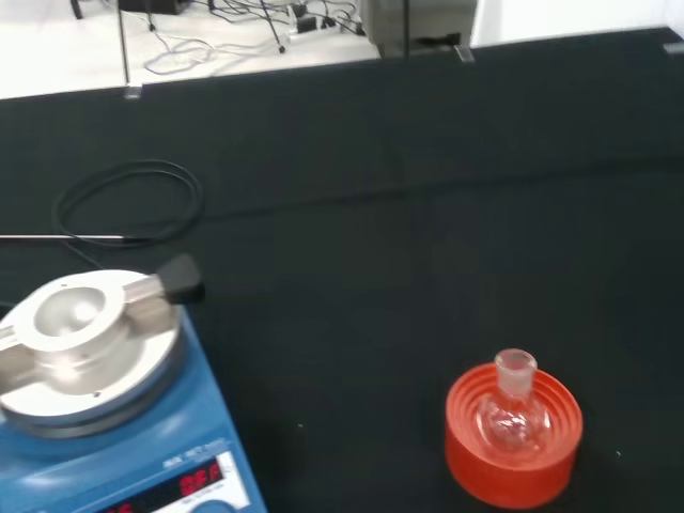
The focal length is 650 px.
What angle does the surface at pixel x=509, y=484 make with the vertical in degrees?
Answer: 2 deg
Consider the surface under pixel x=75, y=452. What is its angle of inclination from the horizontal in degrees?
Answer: 7 deg
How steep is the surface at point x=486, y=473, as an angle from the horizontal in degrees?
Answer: 87 deg
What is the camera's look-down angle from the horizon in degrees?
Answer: 43 deg
